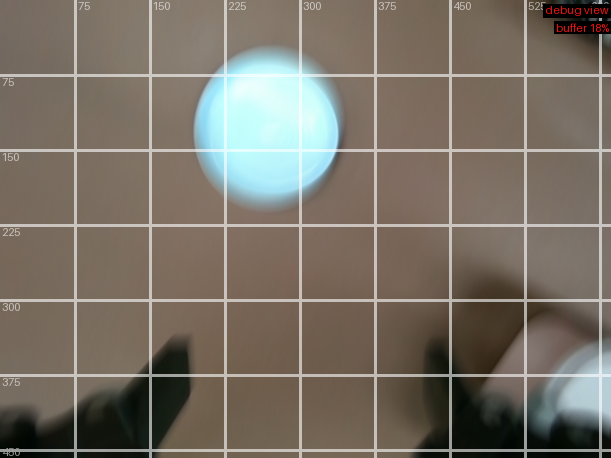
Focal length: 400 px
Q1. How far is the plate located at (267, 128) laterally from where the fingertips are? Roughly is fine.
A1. Left by 0.07 meters

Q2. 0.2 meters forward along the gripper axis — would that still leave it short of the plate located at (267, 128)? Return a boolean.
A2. True

